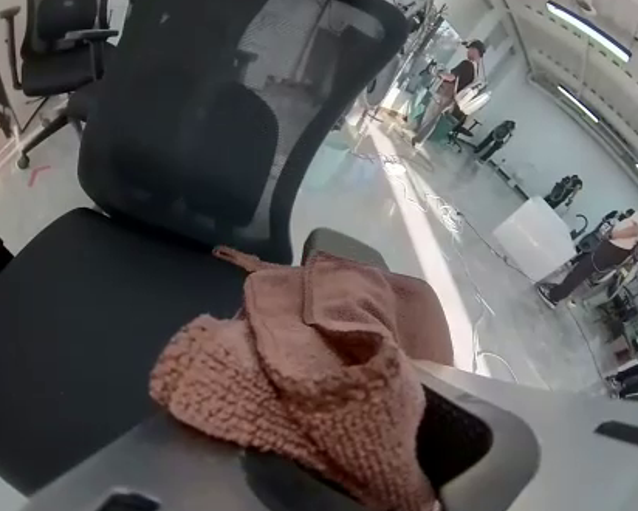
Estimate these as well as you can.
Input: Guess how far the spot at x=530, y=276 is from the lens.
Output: ~1.81 metres
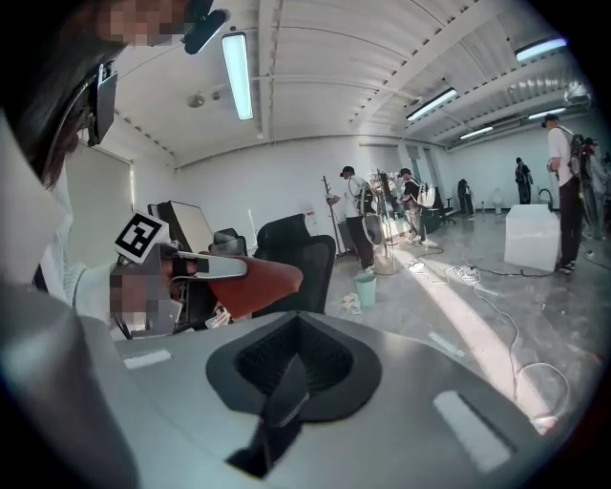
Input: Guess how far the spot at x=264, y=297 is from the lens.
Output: ~0.21 metres
